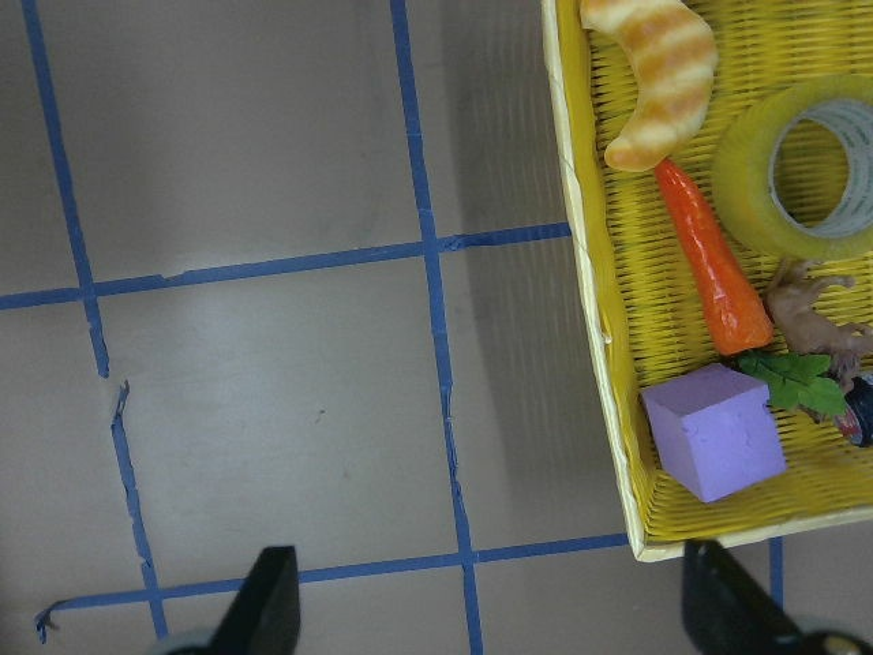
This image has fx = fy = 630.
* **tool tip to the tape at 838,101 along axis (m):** 0.233
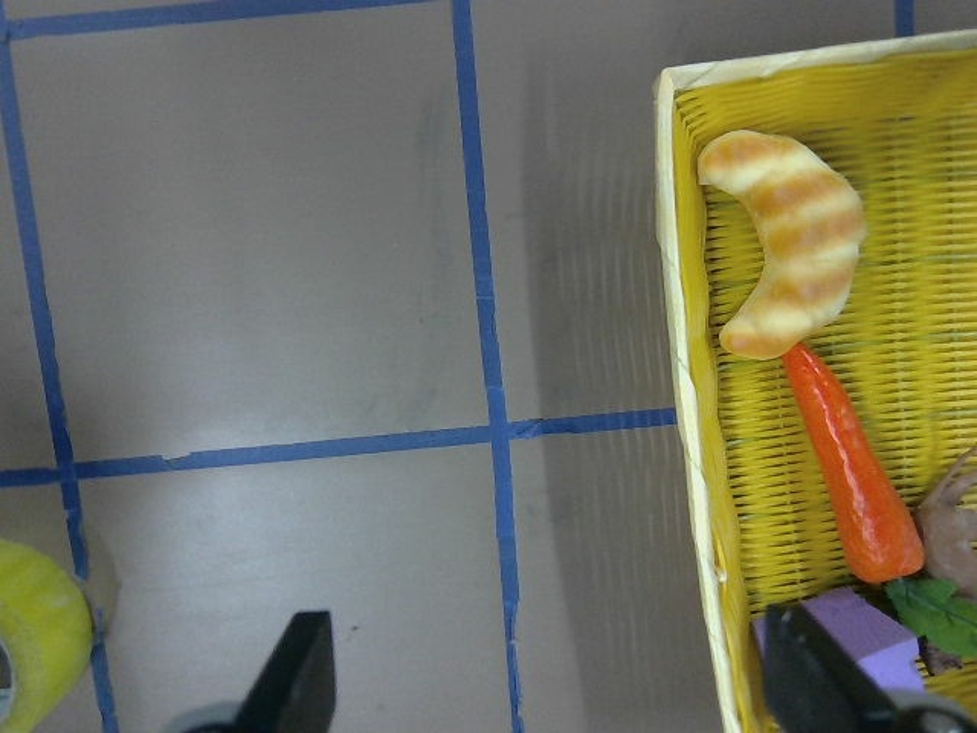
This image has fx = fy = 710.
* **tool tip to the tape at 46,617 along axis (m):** 0.203
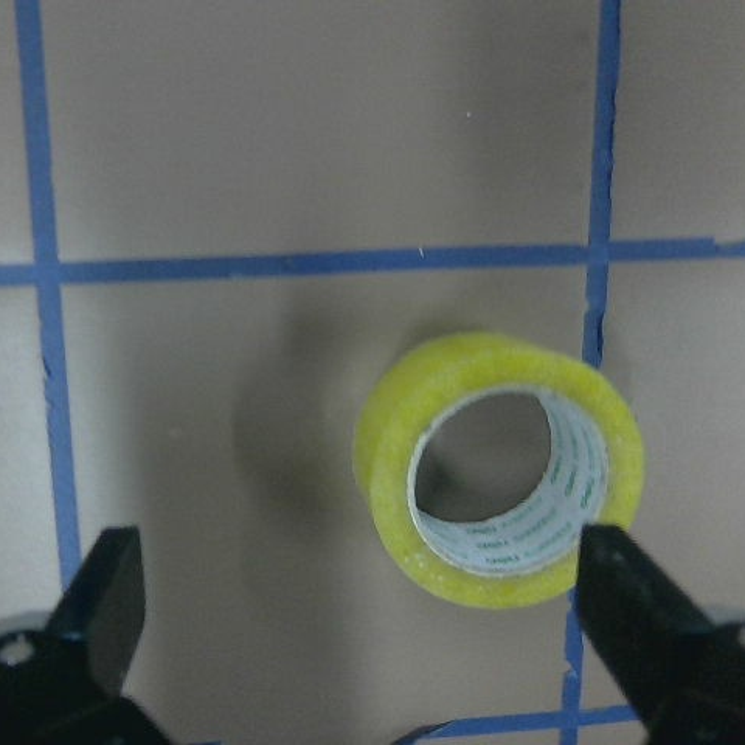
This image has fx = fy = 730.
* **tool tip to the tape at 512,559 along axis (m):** 0.141
